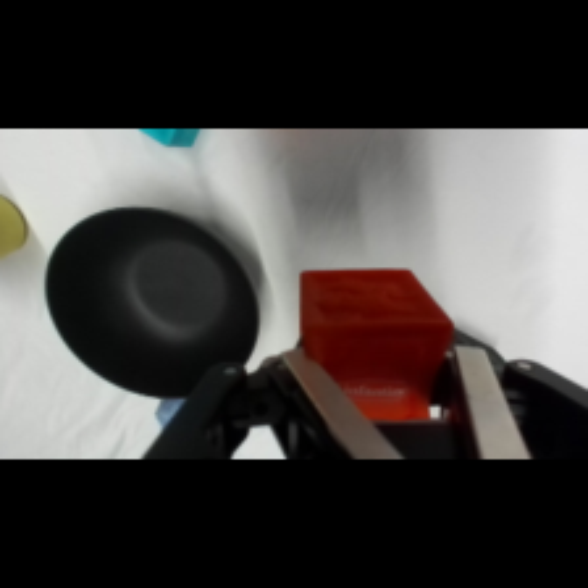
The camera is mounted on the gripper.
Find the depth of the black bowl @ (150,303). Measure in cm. Approx. 32.5 cm.
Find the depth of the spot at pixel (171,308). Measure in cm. Approx. 32.7 cm.
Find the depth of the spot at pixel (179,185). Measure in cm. Approx. 28.3 cm.
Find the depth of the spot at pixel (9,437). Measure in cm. Approx. 40.2 cm.
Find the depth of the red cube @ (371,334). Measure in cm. Approx. 11.0 cm.
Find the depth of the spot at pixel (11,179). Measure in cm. Approx. 28.4 cm.
